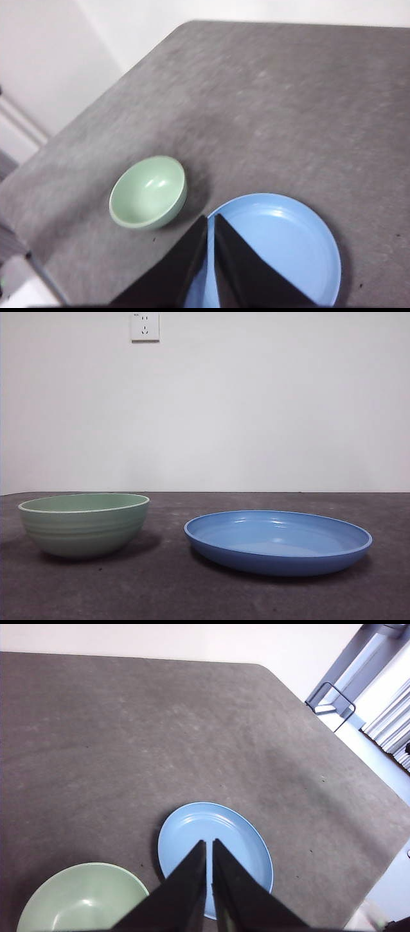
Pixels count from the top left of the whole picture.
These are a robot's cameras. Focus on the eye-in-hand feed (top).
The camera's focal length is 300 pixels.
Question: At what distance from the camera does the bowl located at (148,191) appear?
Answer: 54.3 cm

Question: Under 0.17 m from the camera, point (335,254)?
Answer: no

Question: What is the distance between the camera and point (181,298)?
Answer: 6.9 cm

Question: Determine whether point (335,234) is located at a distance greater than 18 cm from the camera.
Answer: yes

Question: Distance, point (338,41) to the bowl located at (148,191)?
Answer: 50.4 cm

